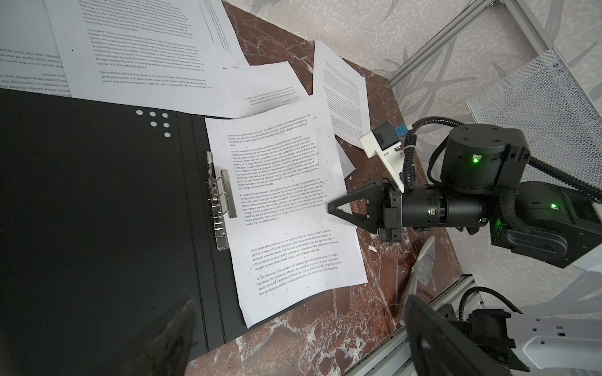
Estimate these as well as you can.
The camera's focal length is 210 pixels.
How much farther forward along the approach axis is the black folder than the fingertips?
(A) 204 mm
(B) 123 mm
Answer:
(B)
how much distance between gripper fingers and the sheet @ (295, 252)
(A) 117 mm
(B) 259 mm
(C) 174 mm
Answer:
(B)
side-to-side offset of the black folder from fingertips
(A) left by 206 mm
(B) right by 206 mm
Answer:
(A)
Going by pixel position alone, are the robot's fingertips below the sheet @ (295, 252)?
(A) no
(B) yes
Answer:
(B)
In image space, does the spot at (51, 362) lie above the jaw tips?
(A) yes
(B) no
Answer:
(B)
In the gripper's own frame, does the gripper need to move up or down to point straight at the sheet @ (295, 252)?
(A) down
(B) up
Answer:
(A)
